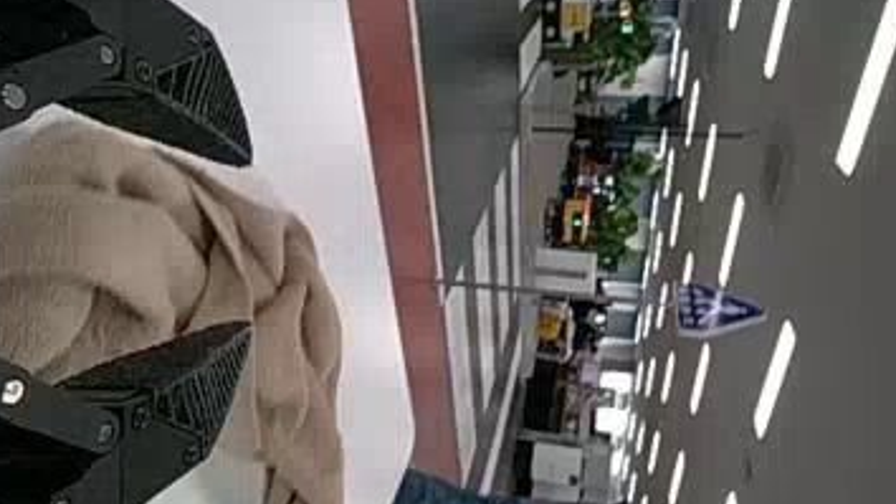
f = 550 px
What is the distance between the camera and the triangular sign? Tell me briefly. The triangular sign sits 10.4ft from the camera.
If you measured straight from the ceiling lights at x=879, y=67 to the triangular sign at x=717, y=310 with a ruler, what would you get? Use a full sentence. The direct distance between the ceiling lights and the triangular sign works out to 6.1ft.
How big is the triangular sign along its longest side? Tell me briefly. The length of the triangular sign is about 1.5ft.
